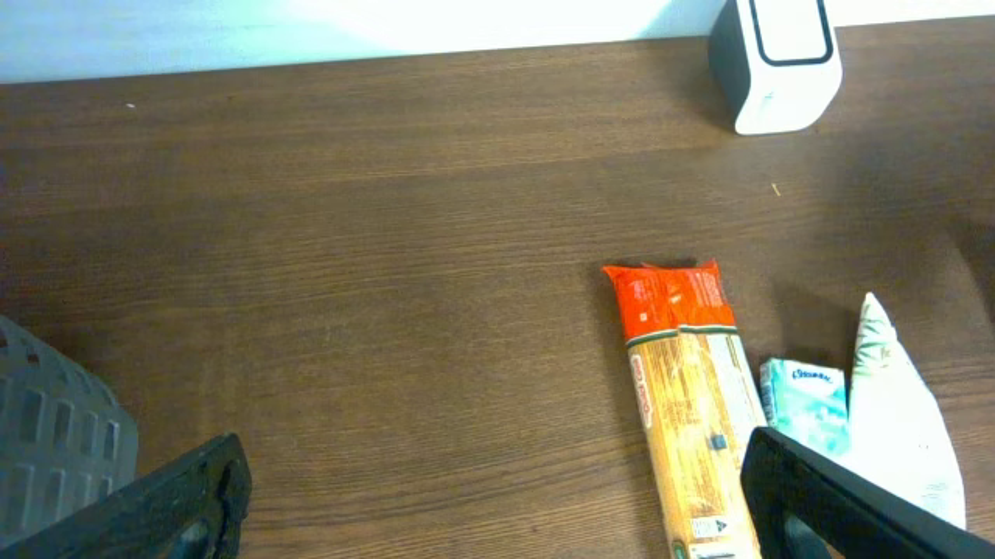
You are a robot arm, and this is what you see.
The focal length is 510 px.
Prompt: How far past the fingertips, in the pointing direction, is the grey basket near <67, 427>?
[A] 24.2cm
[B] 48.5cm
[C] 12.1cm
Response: C

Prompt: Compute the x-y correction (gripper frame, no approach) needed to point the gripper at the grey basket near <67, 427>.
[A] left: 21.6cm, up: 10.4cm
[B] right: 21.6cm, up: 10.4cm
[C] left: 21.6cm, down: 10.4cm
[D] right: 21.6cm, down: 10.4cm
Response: C

